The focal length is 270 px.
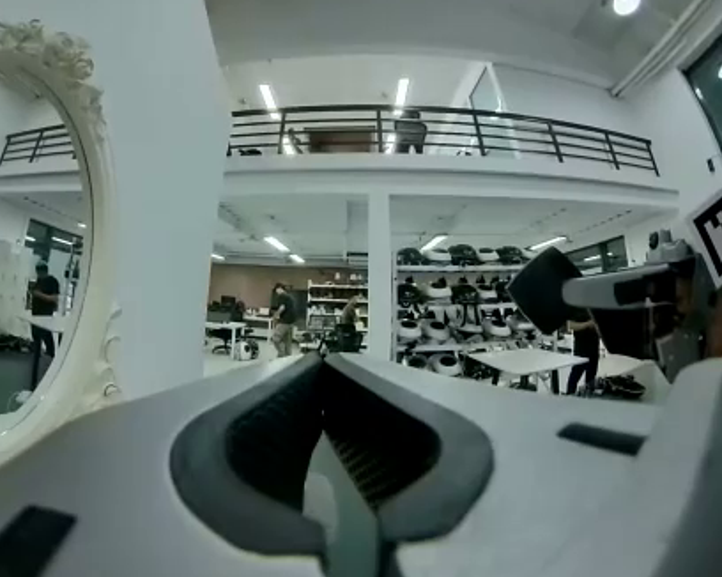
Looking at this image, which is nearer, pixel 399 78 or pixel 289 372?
pixel 289 372

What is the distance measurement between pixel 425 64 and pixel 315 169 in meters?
3.02

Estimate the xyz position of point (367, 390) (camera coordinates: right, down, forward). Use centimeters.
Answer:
(0.3, 3.4, 9.1)

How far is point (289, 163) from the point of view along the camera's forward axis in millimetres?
2727

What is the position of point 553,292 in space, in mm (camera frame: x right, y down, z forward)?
(188, 12, 246)

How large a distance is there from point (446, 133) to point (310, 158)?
74.06 inches

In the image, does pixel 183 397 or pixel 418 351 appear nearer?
pixel 183 397

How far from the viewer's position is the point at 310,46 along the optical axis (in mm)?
3028

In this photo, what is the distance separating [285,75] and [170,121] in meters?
4.55

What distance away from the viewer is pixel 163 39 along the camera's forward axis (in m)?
0.38

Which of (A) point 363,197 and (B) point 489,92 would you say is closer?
(A) point 363,197

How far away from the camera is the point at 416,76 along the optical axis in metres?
3.79

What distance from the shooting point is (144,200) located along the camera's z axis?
48.8 centimetres

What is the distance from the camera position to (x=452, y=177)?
296.2cm

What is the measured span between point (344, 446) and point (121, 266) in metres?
0.62

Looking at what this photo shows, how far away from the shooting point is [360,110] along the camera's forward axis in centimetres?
301.2

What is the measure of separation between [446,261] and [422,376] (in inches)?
120.85

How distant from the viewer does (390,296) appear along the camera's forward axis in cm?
276.8

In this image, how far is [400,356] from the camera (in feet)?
9.47

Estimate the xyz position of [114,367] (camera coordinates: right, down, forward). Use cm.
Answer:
(-51.7, 20.4, 44.2)

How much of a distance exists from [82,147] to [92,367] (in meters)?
0.43

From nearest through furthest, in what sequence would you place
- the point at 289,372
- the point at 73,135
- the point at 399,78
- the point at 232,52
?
1. the point at 289,372
2. the point at 73,135
3. the point at 232,52
4. the point at 399,78

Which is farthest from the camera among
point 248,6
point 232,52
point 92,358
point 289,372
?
point 232,52
